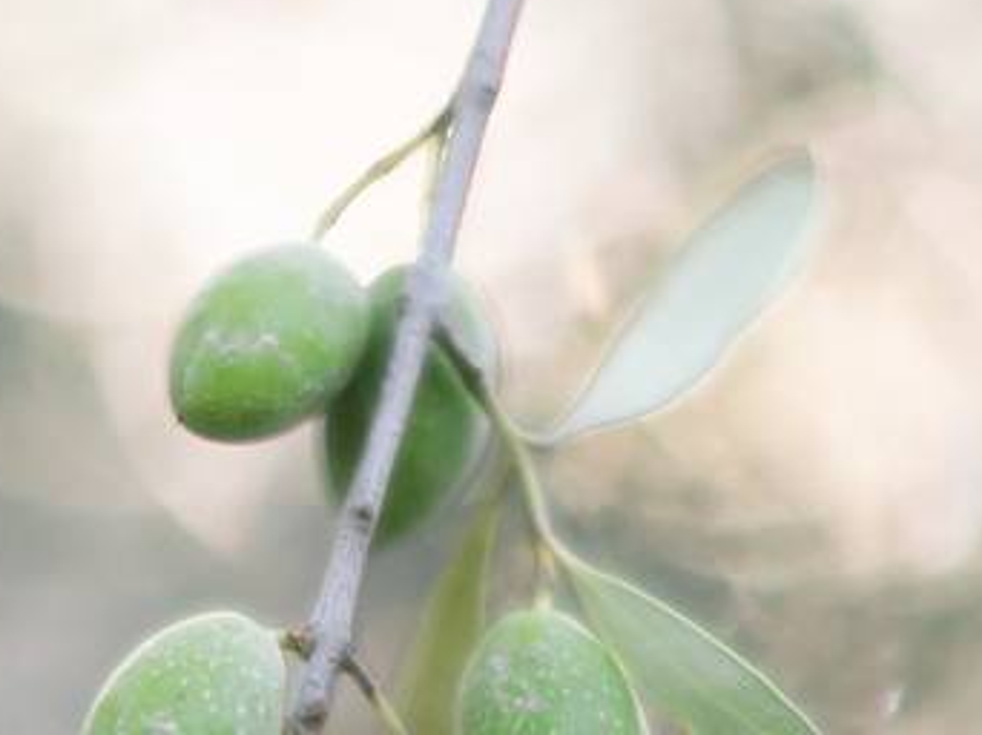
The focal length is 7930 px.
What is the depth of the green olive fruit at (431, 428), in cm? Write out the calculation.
Edge pixels: (465, 284), (375, 538)
Real size ≈ 2.3 cm
Apparent size = sqrt((465 - 375)^2 + (538 - 284)^2) = 269 px
Distance from the camera = focal length * real size / apparent size = 7930 * 2.3 / 269 = 67.8 cm
